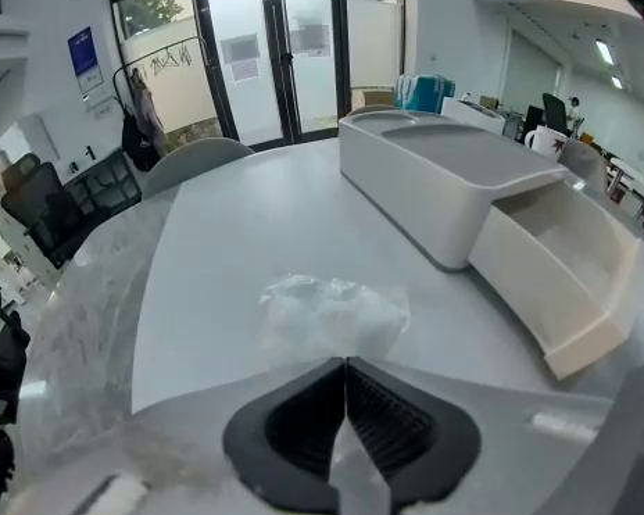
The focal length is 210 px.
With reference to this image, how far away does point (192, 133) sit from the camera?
6.765 feet

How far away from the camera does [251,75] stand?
1877mm

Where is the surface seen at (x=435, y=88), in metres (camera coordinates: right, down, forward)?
(1.044, -1.616, 1.476)

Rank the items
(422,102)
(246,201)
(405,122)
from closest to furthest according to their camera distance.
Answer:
(405,122)
(246,201)
(422,102)

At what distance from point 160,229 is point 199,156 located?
0.207 meters

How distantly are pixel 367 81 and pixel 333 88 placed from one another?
1.573 ft

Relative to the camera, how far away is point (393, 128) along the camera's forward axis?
0.698ft

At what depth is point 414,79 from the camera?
1.448m

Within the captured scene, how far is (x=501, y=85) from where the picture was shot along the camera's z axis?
230.5 cm

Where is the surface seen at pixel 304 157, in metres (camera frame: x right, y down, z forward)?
(-0.035, -0.189, 0.372)

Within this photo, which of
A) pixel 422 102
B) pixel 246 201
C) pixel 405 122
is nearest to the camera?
pixel 405 122

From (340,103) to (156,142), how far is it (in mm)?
2247

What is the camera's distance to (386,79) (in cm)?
227.5

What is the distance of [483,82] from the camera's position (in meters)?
2.248

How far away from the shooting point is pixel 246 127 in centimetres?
227.4

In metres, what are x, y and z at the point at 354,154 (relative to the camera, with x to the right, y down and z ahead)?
(0.041, -0.135, 0.254)

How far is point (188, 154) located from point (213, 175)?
0.094 meters

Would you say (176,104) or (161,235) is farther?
(176,104)

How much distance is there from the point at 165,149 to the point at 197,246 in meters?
2.512

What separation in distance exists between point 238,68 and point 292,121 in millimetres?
911

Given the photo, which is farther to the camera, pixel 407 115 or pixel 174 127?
pixel 174 127

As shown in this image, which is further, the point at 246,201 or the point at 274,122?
the point at 274,122

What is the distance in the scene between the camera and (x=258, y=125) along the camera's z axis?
231.4cm
